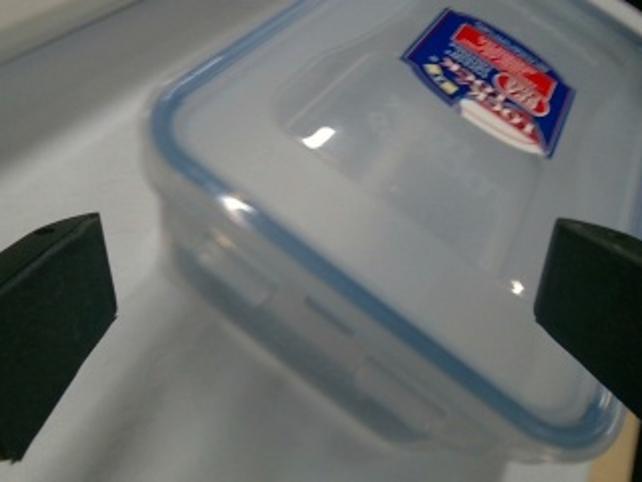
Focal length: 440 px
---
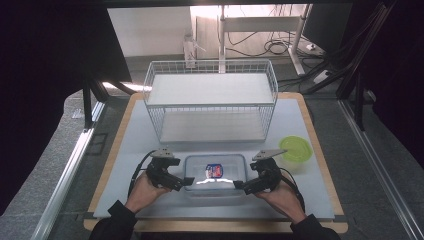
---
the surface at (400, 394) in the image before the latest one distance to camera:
15.1 cm
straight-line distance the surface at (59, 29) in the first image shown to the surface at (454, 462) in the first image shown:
22.7 cm
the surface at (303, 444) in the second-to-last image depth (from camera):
13.5 cm
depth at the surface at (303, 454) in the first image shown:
13.4 cm
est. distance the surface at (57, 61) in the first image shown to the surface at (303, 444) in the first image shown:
17.7 cm
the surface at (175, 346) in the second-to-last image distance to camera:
13.6 cm
